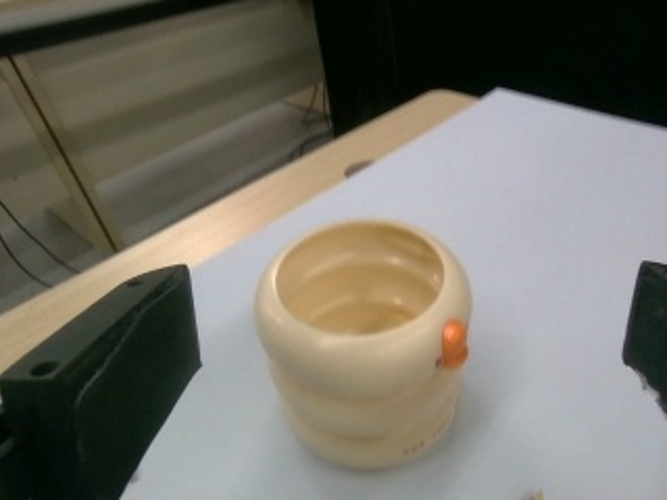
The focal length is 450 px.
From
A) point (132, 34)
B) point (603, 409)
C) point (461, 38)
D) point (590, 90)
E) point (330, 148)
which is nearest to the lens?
point (603, 409)

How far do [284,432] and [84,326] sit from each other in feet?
0.686

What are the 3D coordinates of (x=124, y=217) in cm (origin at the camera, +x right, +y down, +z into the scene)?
(-70.4, -10.9, 157.8)

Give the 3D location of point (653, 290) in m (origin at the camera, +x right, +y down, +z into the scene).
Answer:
(0.058, 0.007, 0.077)

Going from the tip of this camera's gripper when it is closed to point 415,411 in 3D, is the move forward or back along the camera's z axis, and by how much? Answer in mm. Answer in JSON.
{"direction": "forward", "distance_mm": 90}

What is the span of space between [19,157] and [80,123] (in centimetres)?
17.2

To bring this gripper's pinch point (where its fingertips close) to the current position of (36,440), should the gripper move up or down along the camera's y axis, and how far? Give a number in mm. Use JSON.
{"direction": "down", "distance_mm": 17}

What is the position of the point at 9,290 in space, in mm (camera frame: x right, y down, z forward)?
(-918, 116, 1346)

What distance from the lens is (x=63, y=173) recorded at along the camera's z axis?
1310 mm

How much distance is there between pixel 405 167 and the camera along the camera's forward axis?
0.470 meters

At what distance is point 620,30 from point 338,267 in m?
0.936

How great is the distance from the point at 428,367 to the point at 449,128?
0.410 metres

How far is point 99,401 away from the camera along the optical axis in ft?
0.211

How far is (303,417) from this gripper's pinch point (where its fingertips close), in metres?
0.133

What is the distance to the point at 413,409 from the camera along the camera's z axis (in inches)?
7.95

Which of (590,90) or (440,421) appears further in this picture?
(590,90)

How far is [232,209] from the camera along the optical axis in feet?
1.565

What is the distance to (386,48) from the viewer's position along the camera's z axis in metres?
1.448

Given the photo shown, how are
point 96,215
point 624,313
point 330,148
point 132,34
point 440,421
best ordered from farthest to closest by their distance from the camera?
point 96,215, point 132,34, point 330,148, point 624,313, point 440,421

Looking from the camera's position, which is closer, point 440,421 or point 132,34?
point 440,421

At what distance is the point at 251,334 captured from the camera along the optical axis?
316mm

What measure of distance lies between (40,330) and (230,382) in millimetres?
184

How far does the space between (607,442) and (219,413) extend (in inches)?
8.54

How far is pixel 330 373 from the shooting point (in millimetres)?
184

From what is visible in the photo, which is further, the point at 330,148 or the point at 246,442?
the point at 330,148

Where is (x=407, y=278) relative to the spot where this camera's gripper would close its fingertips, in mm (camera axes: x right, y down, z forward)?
(24, 8, 141)

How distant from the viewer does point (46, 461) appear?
0.061m
